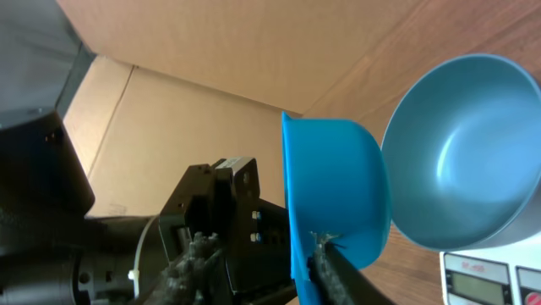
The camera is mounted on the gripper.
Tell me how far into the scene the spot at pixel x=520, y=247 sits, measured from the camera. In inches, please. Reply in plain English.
From the viewpoint of this photo, the spot at pixel x=520, y=247 is 9.0 inches away.

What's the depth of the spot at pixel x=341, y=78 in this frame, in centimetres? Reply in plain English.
The range from the camera to the spot at pixel x=341, y=78 is 72.5 centimetres.

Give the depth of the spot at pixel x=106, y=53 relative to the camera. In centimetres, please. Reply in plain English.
In this image, the depth of the spot at pixel x=106, y=53 is roughly 87.3 centimetres.

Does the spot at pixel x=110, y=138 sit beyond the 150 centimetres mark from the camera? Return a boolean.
false

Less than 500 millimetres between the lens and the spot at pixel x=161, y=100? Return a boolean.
false

